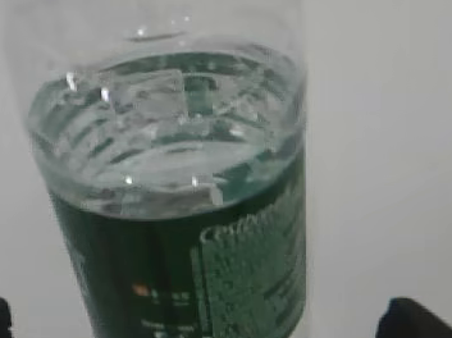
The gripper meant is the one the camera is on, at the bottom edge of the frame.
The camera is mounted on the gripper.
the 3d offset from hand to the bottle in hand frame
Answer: Left 14mm; up 7mm; forward 241mm.
